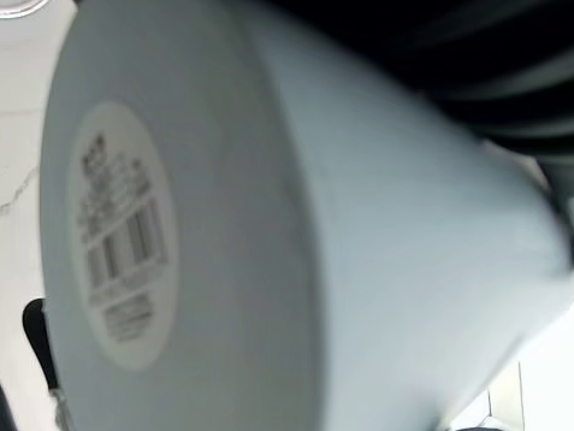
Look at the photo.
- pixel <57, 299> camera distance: 8 cm
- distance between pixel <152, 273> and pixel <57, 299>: 4 cm
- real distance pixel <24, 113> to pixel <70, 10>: 22 cm
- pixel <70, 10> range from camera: 73 cm
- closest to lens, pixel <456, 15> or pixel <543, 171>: pixel <456, 15>
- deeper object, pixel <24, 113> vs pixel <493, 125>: pixel <24, 113>
